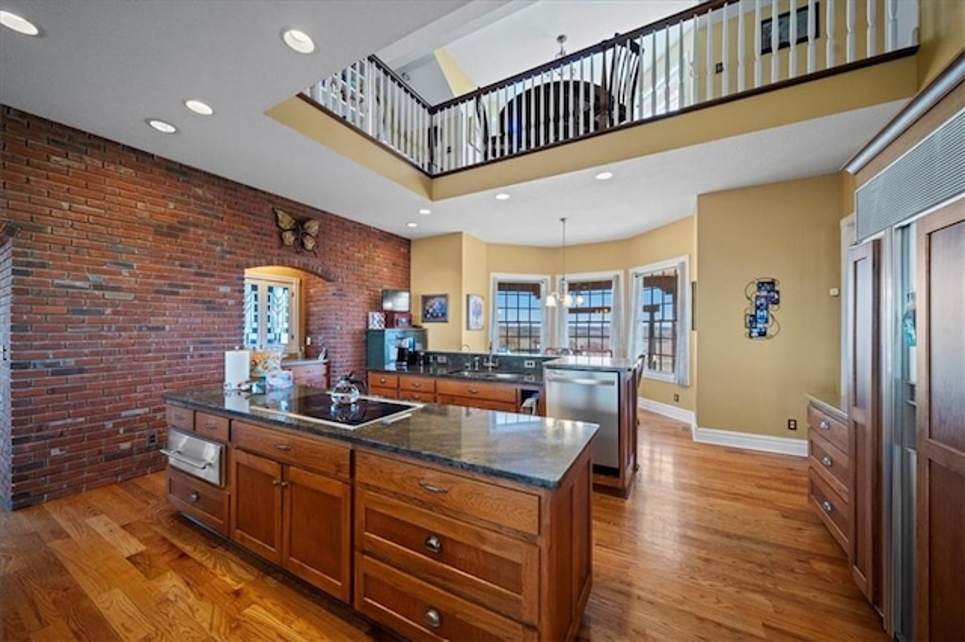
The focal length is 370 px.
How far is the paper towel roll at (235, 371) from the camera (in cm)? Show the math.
Endpoints: (237, 348), (237, 389)
Real size ≈ 28.6 cm
Size in pixels = 389 - 348 = 41 px
Distance from the camera = focal length × real size / size in pixels = 370 × 28.6 / 41 = 258.1 cm
